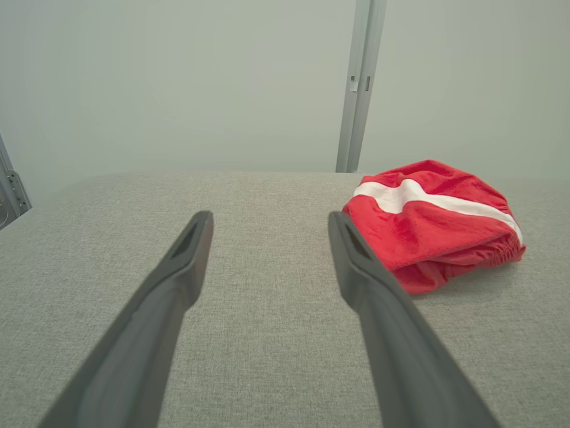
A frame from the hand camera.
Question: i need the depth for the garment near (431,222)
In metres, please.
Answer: 0.259

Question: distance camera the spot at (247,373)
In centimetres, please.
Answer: 21.0

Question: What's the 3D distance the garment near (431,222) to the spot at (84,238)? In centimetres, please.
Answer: 36.9

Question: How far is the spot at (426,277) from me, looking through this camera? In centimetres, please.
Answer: 25.8

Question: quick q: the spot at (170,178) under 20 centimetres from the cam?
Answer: nope

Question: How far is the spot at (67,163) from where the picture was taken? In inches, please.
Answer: 31.7

